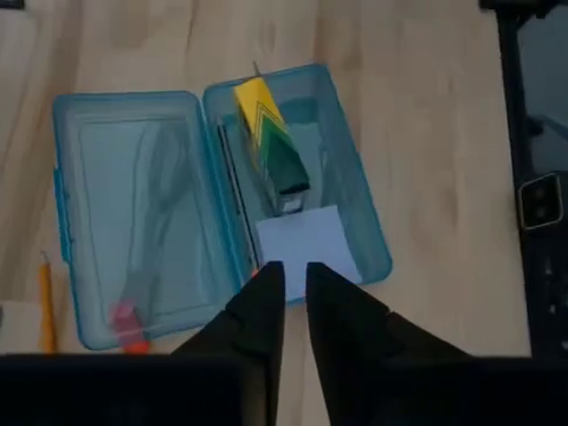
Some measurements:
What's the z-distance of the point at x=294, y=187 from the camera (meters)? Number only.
0.289
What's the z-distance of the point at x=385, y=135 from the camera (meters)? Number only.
0.388
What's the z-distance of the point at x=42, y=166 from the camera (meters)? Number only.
0.358
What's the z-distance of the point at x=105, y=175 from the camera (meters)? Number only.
0.328
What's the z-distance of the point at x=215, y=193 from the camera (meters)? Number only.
0.353
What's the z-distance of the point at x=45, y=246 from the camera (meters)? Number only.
0.337
